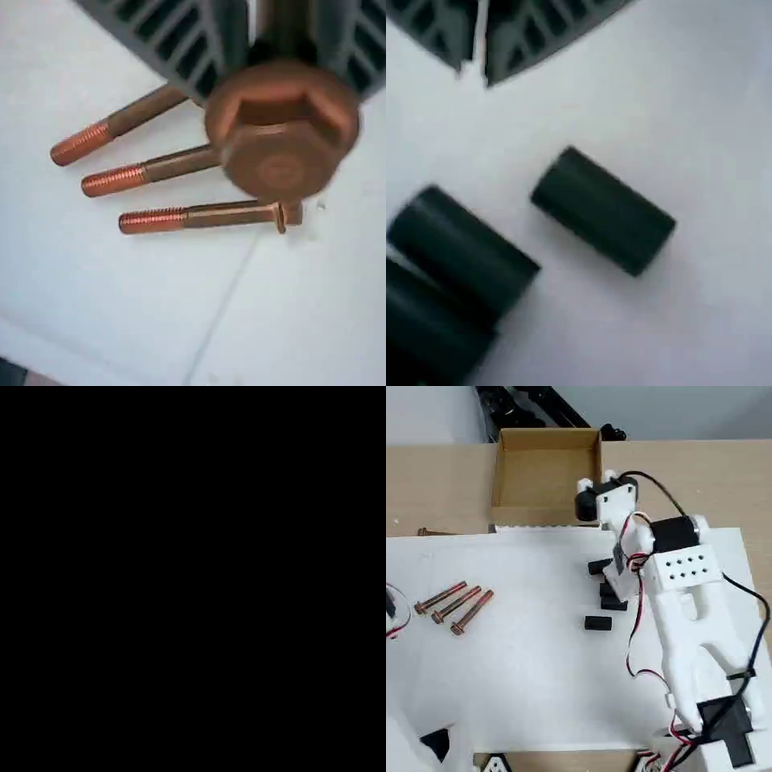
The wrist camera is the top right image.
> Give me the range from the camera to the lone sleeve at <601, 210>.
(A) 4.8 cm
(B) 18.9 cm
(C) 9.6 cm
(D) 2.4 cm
B
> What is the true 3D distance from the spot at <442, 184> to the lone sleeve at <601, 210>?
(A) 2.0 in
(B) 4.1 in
B
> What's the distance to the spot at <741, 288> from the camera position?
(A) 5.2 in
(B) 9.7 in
B
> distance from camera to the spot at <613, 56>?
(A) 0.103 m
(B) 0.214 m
B
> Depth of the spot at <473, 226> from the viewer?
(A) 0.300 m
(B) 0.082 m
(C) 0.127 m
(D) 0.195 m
D
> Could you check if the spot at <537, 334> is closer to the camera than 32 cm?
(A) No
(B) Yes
B
